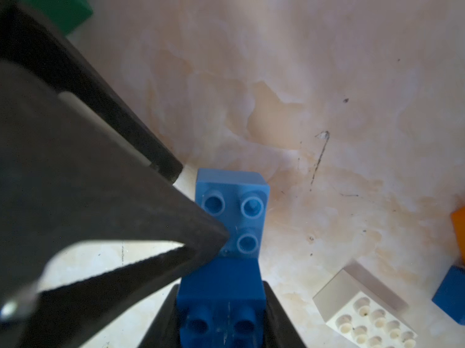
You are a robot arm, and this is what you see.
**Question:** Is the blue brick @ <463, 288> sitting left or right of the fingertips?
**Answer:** right

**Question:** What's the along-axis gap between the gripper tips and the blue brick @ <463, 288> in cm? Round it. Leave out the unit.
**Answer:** 4

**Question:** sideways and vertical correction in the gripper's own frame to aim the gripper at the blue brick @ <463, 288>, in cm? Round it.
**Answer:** right by 17 / down by 4

